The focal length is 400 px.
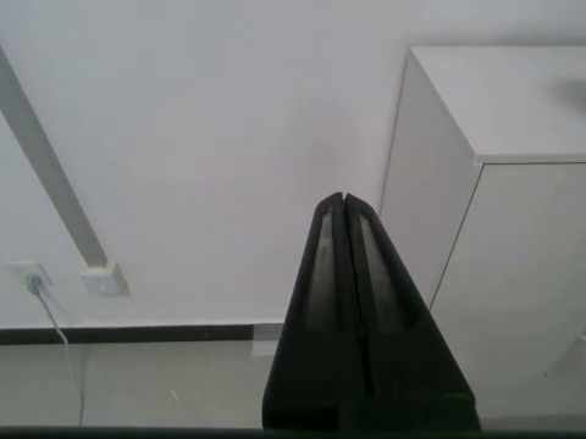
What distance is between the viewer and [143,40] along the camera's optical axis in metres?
0.497

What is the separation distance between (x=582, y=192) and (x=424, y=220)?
0.517 ft

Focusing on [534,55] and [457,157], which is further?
[534,55]

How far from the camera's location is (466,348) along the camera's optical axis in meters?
0.510

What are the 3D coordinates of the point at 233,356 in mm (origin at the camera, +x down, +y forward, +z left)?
(317, 926, 137)

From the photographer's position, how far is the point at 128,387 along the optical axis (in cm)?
88.8

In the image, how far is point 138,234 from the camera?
71.8 centimetres

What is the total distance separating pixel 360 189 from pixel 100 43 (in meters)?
0.412

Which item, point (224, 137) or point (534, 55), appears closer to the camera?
point (534, 55)

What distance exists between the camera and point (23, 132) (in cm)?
56.4

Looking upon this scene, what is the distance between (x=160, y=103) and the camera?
0.551 meters

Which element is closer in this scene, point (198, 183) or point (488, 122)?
point (488, 122)

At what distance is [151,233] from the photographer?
0.719 meters

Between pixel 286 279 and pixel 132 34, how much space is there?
0.503 m

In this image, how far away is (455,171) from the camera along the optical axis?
0.353 m

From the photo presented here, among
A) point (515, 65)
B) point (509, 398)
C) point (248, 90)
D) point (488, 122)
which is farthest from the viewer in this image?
point (509, 398)

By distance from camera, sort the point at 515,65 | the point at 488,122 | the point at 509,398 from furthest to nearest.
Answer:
the point at 509,398 → the point at 515,65 → the point at 488,122

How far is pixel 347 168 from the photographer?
0.626m

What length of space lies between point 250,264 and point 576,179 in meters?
0.569

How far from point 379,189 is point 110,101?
415 mm

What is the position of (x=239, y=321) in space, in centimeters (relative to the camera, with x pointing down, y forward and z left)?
(23.1, 91.0, 12.1)

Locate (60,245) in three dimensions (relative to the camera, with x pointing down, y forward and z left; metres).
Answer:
(0.047, 0.736, 0.420)

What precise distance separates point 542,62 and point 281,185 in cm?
38.7
